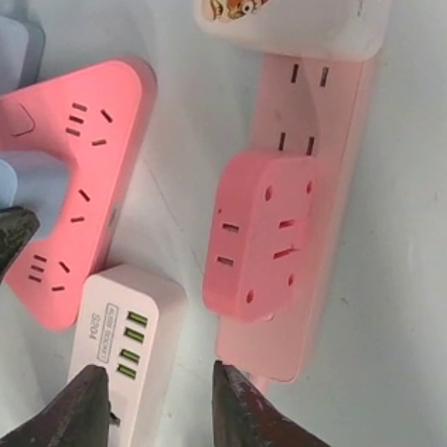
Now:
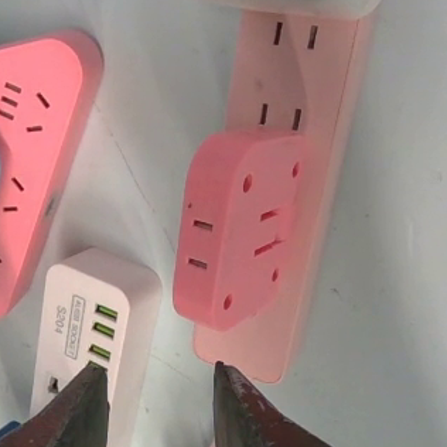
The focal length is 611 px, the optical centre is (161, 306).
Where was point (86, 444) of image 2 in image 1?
on the gripper
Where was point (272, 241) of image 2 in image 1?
[288, 248]
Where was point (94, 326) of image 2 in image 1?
[125, 331]
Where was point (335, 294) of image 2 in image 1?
[344, 304]
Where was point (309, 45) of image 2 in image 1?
[321, 83]
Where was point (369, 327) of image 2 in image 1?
[375, 333]
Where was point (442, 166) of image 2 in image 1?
[437, 188]
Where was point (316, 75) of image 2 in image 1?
[327, 108]
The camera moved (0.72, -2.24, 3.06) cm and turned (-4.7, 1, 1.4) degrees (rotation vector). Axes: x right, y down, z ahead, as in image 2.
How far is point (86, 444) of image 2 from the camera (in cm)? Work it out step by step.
Same point in image 1: it moves with the camera, so can't triangulate
Depth by eye ~ 10.0 cm
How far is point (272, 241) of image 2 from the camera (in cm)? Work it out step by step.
Same point in image 1: (288, 248)
Lens distortion: small
Corrected for the turn = (288, 248) rotated by (4.7, -1, -1.4) degrees = (276, 194)
Disparity in y = 194 - 241 = -47 px
Pixels from centre = 194 - 306 = -112 px
Depth = (focal length * move down - pixels from centre * move ahead) / disparity = (611 * (-2.24) - (-112) * 3.06) / (-47) = (-1368.64 - (-342.72)) / (-47) = -1025.92 / (-47) = 21.8 cm
